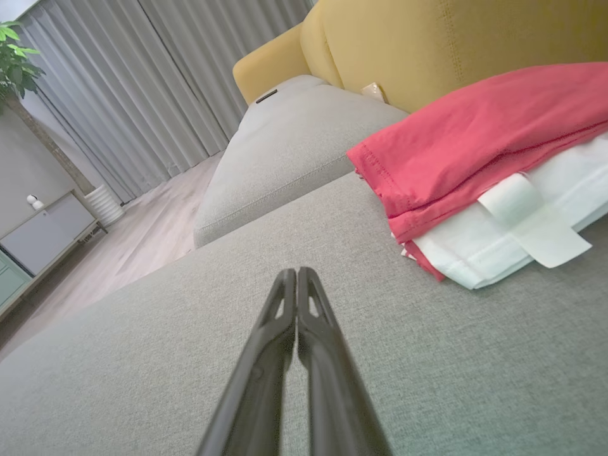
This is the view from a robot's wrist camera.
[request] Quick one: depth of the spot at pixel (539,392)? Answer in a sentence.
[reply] From where the picture was taken, the spot at pixel (539,392) is about 13.4 centimeters away.
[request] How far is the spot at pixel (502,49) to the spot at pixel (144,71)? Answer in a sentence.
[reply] The vector from the spot at pixel (502,49) to the spot at pixel (144,71) has a length of 377.3 centimeters.
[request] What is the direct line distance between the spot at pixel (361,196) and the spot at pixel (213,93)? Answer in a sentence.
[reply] In the real scene, the spot at pixel (361,196) and the spot at pixel (213,93) are separated by 367.1 centimeters, point to point.
